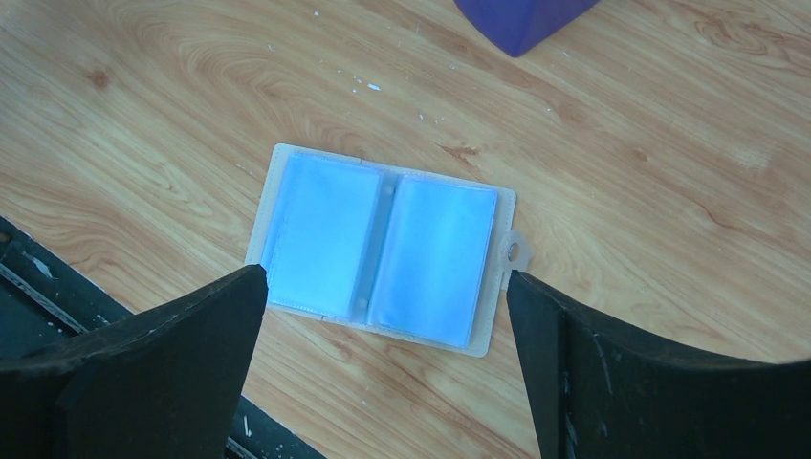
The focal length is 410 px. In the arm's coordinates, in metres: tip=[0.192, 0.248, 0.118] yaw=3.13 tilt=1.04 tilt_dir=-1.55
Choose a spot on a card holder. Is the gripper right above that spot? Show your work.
Card holder: at (379, 238)
Where the gripper would land: (403, 283)
Offset right in the image ≈ -0.014 m
Offset up in the image ≈ 0.028 m
Image right, in the arm's axes = (cos(yaw), sin(yaw)) = (cos(3.13), sin(3.13)) = (-1.000, 0.012)
Image up, in the arm's axes = (-sin(yaw), cos(yaw)) = (-0.012, -1.000)
Move = offset right · image right + offset up · image up = -0.014 · (-1.000, 0.012) + 0.028 · (-0.012, -1.000) = (0.014, -0.028) m
New position = tip + move = (0.192, 0.248) + (0.014, -0.028) = (0.206, 0.220) m
Length of the move = √(0.014² + (-0.028)²) = 0.031 m
Lined up (within 0.02 m)? 0.031 ≥ 0.02, so no
